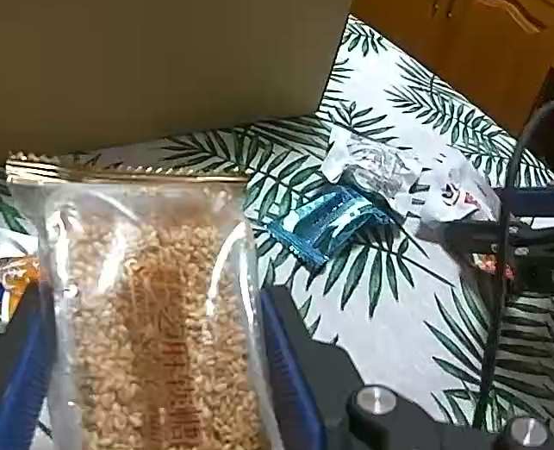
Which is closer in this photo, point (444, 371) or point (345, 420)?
point (345, 420)

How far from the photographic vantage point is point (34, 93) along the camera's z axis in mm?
232

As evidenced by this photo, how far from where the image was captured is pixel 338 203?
0.279 metres

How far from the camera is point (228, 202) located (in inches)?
5.25

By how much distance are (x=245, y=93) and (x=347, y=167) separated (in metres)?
0.078

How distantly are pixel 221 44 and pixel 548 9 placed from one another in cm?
127.6

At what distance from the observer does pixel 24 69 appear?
0.219 metres

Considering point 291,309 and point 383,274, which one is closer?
point 291,309

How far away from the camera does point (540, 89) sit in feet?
4.231

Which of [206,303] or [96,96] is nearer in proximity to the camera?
[206,303]

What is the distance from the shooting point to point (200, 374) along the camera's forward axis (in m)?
0.107

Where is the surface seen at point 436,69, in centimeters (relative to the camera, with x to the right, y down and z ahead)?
(51.7, -46.6, 156.5)

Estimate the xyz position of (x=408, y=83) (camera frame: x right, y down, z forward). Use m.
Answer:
(0.121, -0.121, 0.450)

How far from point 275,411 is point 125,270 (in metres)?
0.044

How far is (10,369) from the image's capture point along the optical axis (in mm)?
82

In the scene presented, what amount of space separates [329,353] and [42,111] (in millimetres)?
208

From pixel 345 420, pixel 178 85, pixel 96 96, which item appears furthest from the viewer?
pixel 178 85

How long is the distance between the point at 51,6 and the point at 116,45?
0.042 metres

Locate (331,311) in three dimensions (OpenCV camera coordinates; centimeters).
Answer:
(2.6, 4.1, 24.7)

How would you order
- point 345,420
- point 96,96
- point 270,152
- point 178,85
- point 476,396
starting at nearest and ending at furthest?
point 345,420 → point 476,396 → point 96,96 → point 178,85 → point 270,152

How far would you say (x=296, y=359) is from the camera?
98mm

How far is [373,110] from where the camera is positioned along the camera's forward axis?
39.6 centimetres

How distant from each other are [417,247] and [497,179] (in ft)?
0.409
